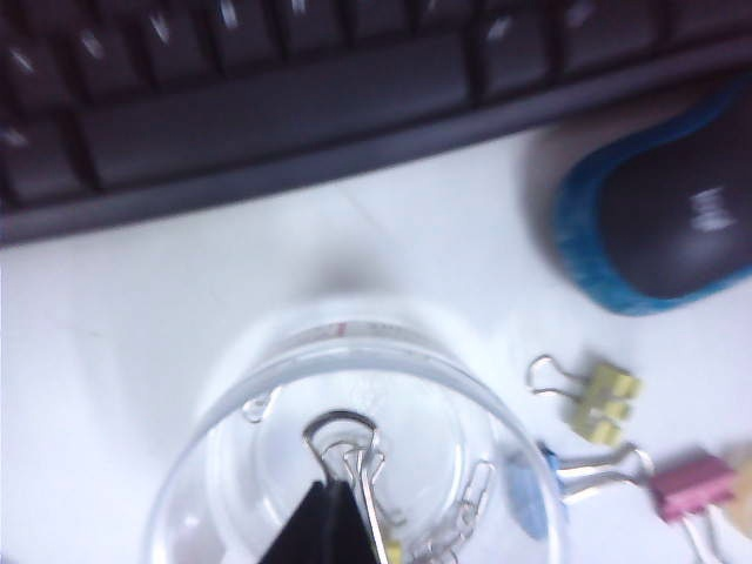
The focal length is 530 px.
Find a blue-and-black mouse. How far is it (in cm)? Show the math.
Location: (653, 210)
Endpoints: (639, 133), (720, 290)
Apparent span = √((720 − 639)² + (290 − 133)²) = 177 px
True span ≈ 5.1 cm
Depth = focal length × true span / apparent span = 530 × 5.1 / 177 = 15.3 cm
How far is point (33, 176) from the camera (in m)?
0.150
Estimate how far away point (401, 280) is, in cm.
17.9
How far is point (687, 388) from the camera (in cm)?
18.8
